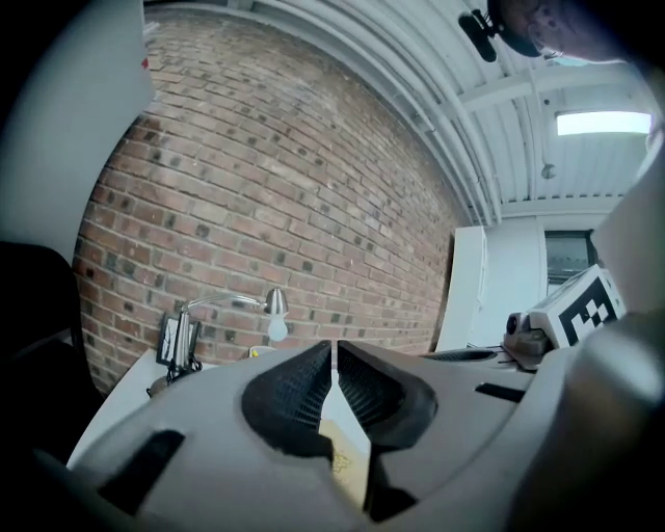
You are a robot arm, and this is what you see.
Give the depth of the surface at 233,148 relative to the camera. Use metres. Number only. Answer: 0.396
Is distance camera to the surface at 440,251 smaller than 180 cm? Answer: yes
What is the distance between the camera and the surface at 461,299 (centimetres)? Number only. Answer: 108.1
